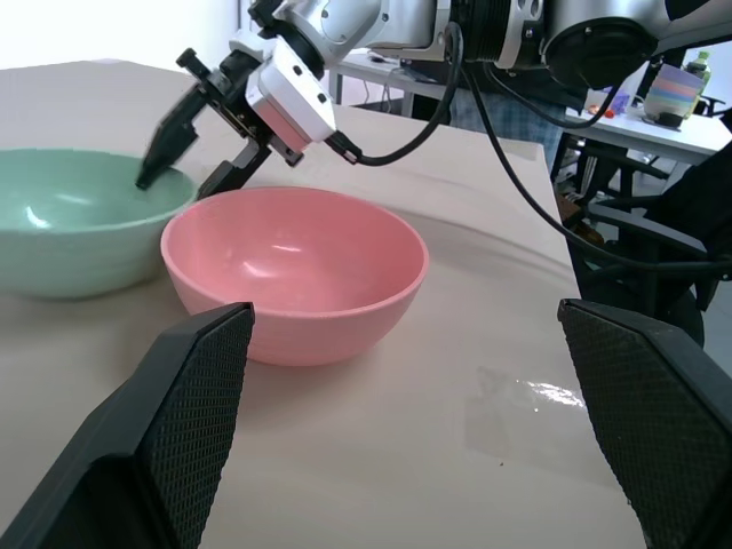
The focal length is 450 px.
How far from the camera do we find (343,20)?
292 millimetres

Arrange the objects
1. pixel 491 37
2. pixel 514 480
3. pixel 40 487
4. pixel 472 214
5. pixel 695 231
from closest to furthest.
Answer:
1. pixel 40 487
2. pixel 514 480
3. pixel 491 37
4. pixel 472 214
5. pixel 695 231

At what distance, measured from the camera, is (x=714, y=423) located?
0.193 feet

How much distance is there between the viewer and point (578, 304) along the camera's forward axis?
9.5 cm

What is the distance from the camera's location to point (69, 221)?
300mm

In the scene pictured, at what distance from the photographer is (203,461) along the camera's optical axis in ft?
0.237

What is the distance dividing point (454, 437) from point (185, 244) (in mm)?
170

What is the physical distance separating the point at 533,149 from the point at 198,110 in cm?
51.5

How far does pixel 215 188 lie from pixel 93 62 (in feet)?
2.255

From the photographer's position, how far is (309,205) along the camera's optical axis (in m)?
0.293

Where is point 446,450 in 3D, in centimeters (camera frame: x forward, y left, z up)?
(20.6, -3.7, -8.0)

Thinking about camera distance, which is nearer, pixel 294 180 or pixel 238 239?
pixel 238 239

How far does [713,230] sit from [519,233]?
753 mm

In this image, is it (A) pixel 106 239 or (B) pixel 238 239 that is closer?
(A) pixel 106 239

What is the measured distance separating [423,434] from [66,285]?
0.195 metres

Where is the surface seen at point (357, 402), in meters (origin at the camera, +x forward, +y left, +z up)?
(0.222, 0.004, -0.062)

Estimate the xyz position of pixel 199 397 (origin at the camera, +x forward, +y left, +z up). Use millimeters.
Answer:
(72, 27, -19)

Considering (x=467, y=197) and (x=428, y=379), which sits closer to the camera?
(x=428, y=379)

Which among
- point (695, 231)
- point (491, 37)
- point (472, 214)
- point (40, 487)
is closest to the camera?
point (40, 487)

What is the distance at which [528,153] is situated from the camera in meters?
0.638

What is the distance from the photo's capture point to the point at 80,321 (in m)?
0.243

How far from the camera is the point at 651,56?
301mm

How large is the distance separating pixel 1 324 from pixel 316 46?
9.66 inches
